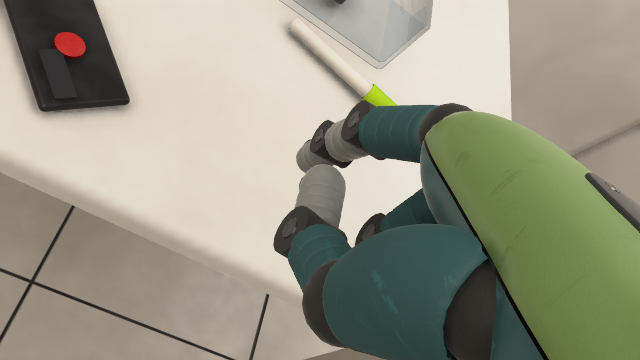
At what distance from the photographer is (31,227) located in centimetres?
109.3

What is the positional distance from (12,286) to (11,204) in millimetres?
169

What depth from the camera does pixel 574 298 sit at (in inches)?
3.11

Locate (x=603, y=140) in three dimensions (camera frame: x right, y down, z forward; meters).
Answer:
(1.126, -0.157, 2.129)

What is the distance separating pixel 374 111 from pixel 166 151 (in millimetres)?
375

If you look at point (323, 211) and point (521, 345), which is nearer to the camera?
point (521, 345)

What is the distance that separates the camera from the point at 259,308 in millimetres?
1318

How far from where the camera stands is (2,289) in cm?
102.0

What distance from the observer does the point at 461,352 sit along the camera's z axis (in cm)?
9.6

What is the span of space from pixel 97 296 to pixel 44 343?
0.130 m

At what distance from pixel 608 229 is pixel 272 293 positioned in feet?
1.571

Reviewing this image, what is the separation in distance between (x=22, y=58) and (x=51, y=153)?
3.50 inches

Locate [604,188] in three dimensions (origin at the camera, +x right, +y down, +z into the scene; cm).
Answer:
(5.4, 0.2, 10.2)

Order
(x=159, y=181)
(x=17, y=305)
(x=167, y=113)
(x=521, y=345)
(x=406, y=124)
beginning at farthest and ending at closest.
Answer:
(x=17, y=305) → (x=167, y=113) → (x=159, y=181) → (x=406, y=124) → (x=521, y=345)

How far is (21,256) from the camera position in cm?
106.1

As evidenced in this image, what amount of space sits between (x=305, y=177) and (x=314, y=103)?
48.7cm

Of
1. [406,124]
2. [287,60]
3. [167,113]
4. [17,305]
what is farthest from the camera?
[17,305]

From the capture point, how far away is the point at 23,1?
477mm

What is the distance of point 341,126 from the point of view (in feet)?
0.628

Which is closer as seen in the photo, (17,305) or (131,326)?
(17,305)

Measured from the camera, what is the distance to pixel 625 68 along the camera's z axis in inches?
72.52

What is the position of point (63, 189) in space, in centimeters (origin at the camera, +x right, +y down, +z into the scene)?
(-21.6, 0.8, 45.2)

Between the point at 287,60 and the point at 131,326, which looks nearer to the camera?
the point at 287,60
